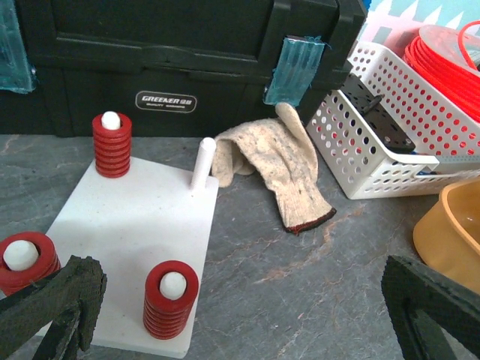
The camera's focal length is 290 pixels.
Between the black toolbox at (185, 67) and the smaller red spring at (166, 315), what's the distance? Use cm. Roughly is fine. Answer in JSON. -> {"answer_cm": 20}
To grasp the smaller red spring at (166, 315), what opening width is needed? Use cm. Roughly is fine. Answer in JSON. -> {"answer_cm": 3}
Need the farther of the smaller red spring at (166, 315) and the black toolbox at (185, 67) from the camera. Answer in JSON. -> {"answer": "black toolbox"}
